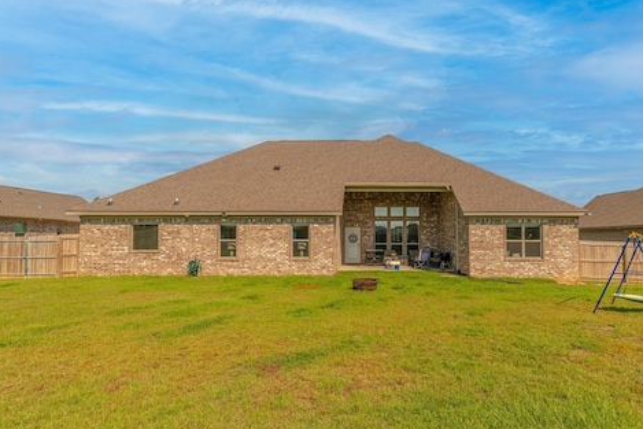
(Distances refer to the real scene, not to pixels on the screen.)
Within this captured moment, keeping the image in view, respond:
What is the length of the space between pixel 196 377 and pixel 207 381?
0.27 meters

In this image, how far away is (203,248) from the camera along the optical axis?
20.1 meters

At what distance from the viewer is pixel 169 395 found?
17.7 ft

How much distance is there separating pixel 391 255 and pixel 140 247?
12.1 m

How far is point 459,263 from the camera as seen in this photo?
19418 mm

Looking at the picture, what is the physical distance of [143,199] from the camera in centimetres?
2106

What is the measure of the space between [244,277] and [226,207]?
3.31 meters

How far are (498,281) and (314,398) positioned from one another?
1342cm

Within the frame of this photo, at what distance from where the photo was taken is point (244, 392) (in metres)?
5.40

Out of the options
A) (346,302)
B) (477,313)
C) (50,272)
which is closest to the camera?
(477,313)

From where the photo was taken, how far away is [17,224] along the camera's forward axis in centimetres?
2948

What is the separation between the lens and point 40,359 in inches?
280

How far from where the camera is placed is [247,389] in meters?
5.49

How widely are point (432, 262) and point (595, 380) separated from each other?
16710mm

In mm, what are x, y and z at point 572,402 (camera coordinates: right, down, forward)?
(2861, 2144, 4624)

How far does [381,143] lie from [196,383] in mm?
21414

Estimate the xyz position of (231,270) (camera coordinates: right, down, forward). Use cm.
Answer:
(-398, 254, 1986)

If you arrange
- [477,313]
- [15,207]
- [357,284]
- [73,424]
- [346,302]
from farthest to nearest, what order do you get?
[15,207] > [357,284] > [346,302] > [477,313] > [73,424]

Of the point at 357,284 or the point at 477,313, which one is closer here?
the point at 477,313

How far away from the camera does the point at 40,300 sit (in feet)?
43.4

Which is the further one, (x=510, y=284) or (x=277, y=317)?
(x=510, y=284)

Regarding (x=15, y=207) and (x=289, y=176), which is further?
(x=15, y=207)

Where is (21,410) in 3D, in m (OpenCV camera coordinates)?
(-3.31, 2.19, 5.14)
